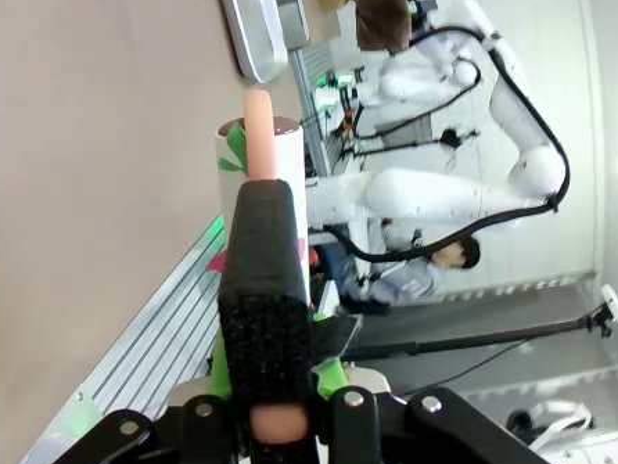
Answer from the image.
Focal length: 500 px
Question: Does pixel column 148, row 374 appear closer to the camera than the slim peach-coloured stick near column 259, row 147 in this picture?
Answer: no

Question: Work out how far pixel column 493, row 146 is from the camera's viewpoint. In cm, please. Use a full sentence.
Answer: The range from the camera to pixel column 493, row 146 is 392.1 centimetres.

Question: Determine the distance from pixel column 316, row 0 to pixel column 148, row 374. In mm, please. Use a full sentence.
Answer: Pixel column 148, row 374 lies at a distance from pixel column 316, row 0 of about 2270 millimetres.

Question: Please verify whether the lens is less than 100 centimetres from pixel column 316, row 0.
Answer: no

